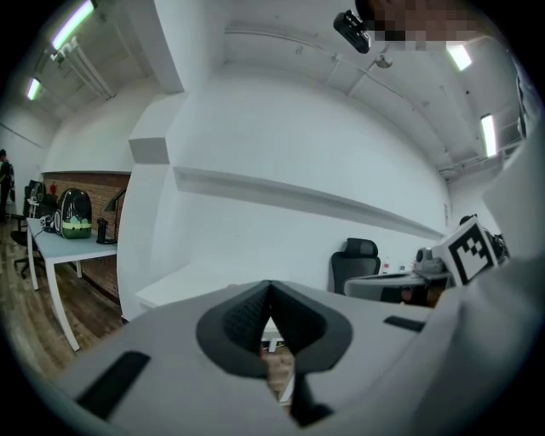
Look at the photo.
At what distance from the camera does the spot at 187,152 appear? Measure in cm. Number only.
81.6
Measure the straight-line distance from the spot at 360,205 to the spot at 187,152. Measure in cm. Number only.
156.7
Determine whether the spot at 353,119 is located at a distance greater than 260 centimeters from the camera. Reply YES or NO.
NO
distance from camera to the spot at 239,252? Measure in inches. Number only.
38.1
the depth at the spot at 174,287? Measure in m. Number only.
0.493
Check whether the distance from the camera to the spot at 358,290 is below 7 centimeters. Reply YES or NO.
NO
